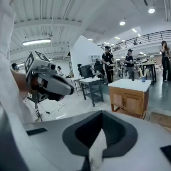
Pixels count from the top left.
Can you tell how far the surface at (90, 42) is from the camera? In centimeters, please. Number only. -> 435
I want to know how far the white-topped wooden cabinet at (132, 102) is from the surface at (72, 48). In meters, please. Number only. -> 3.71
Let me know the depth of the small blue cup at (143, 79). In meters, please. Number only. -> 0.66
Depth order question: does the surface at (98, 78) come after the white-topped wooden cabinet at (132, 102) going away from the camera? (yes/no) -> yes
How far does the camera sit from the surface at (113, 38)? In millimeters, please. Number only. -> 6686
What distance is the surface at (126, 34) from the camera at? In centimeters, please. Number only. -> 517
